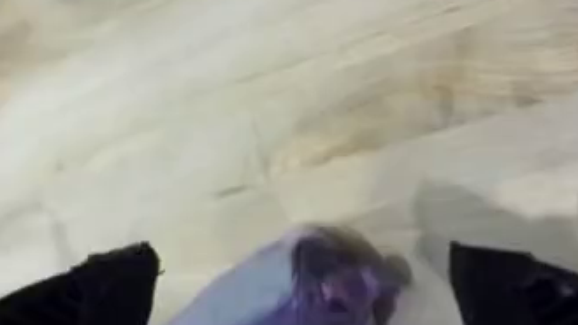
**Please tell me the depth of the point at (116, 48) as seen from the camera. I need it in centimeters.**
47 centimeters

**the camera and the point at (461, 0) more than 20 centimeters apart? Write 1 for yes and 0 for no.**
1

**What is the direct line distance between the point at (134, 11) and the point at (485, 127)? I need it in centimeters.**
27 centimeters

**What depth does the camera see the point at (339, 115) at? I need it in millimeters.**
360 millimeters

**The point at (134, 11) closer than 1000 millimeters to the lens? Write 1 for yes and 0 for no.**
1

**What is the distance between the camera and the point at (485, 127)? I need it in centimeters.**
31 centimeters

